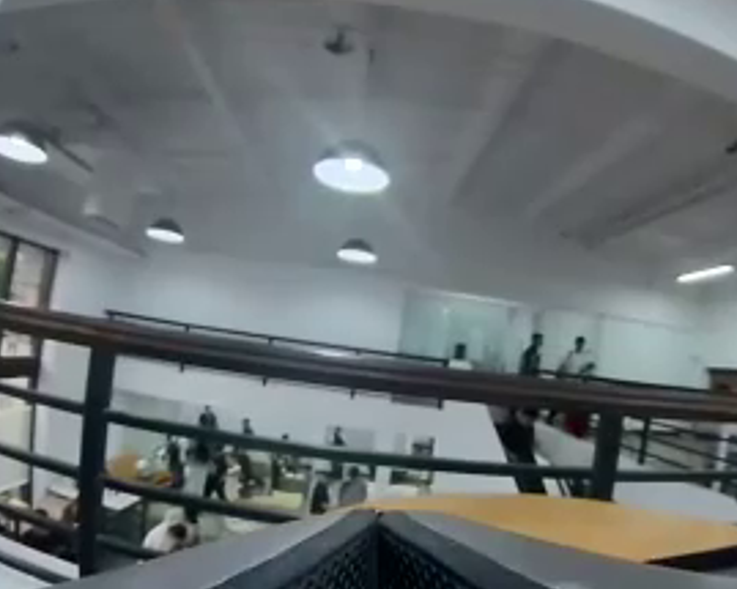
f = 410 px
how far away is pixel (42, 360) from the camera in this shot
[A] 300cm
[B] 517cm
B
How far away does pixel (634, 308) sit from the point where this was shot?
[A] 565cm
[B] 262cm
A
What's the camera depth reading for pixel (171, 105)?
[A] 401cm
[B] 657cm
A
